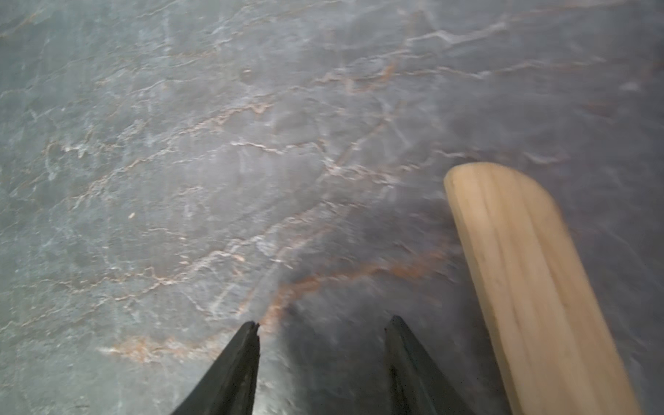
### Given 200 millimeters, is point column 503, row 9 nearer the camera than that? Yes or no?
Yes.

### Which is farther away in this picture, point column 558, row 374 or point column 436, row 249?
Point column 436, row 249.

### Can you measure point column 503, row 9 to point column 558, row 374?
About 141 millimeters.

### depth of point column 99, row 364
About 121 millimeters.

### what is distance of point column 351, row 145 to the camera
About 120 millimeters.

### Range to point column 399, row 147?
About 115 millimeters.

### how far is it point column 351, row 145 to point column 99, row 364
About 165 millimeters.

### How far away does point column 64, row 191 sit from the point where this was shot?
About 147 millimeters.

